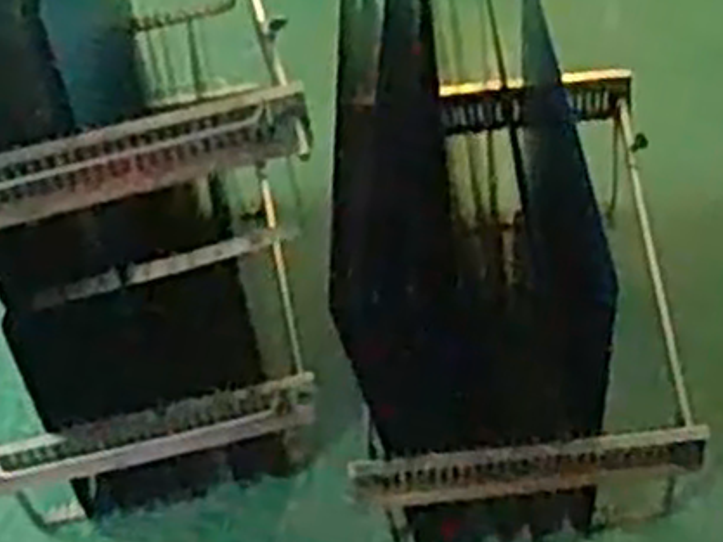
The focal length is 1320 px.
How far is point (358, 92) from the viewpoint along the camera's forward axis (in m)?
1.766

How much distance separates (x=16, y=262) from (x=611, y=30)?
5.354ft

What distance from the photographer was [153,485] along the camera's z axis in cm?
199.1

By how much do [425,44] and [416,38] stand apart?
16 millimetres

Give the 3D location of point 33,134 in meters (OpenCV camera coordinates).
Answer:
(-0.328, -0.142, 1.402)

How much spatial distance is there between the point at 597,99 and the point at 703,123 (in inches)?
25.60

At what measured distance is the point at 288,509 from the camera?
76.81 inches

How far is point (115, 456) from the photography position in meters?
1.787

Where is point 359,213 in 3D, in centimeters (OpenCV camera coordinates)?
(0.1, -7.6, 174.7)

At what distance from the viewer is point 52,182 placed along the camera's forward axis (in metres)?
1.452

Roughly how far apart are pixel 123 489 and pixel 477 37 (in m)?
0.817

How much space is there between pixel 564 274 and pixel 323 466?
0.506m

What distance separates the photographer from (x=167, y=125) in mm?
1426

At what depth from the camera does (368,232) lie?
175.1cm

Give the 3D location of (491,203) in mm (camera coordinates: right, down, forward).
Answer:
(171, -88, 1715)

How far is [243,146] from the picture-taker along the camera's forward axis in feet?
4.859

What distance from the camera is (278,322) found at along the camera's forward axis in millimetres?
1773

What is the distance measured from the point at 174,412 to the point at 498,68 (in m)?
0.632
